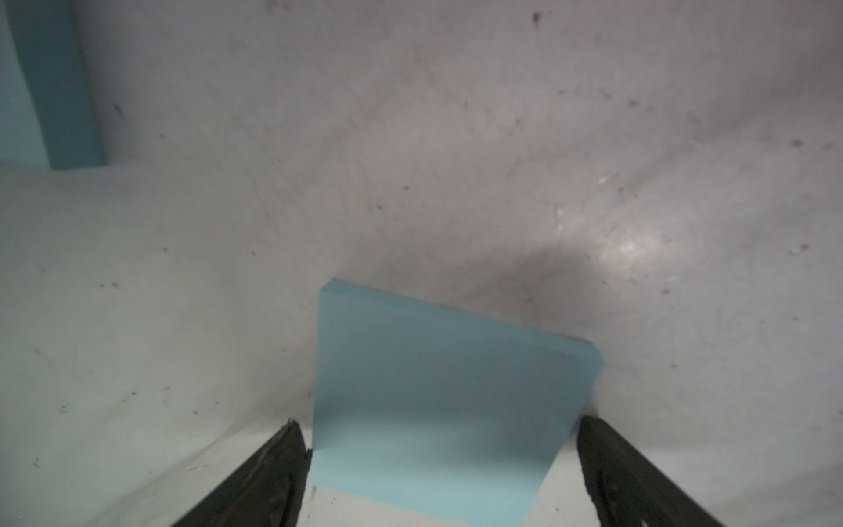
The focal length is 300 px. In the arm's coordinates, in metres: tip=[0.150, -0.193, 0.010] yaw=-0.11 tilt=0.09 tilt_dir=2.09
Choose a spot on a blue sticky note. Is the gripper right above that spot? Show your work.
Blue sticky note: at (452, 396)
Spot straight below the gripper: (435, 431)
Error right in the picture ≈ 0.005 m
Error up in the picture ≈ 0.016 m
Picture right, in the arm's axes = (cos(yaw), sin(yaw)) = (cos(-0.11), sin(-0.11)) = (0.994, -0.110)
Picture up, in the arm's axes = (-sin(yaw), cos(yaw)) = (0.110, 0.994)
Move = error right × picture right + error up × picture up = 0.005 × (0.994, -0.110) + 0.016 × (0.110, 0.994) = (0.007, 0.015) m
Goal = tip + move = (0.150, -0.193) + (0.007, 0.015) = (0.157, -0.178) m
Distance to move = √(0.007² + 0.015²) = 0.017 m
Lined up (within 0.02 m)? 0.017 < 0.02, so yes
